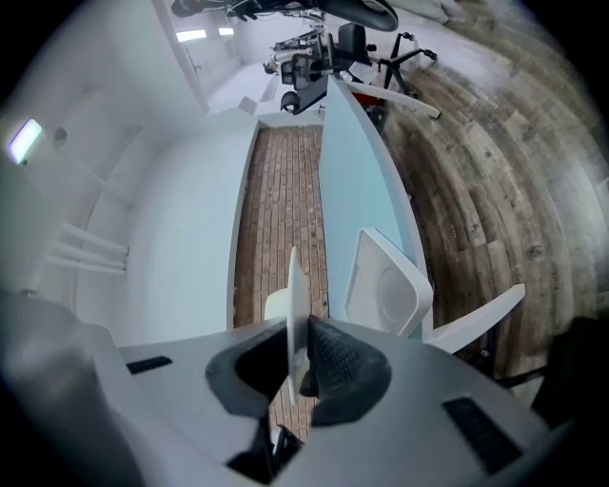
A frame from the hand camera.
What is the distance between the camera and the point at (218, 216)?
Answer: Approx. 1031 mm
Who's farther from the camera here, the point at (188, 194) or the point at (418, 188)?
Answer: The point at (188, 194)
which one closer to camera, the tray at pixel (386, 284) or the point at (373, 225)?
Answer: The tray at pixel (386, 284)
